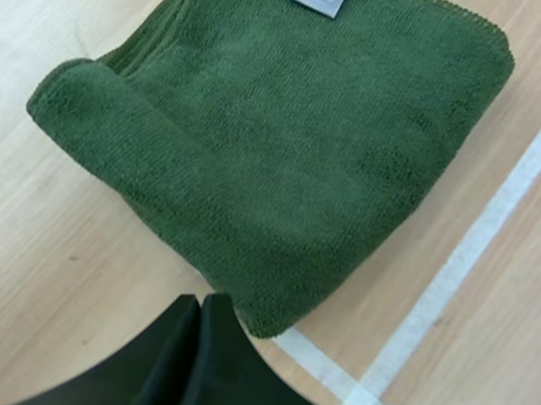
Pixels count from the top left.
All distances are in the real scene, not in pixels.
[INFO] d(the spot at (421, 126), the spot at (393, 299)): 8.8 cm
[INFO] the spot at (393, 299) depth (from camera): 23.3 cm
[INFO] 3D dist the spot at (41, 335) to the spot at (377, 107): 21.0 cm
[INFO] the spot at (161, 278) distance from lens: 24.0 cm
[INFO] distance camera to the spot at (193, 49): 25.2 cm
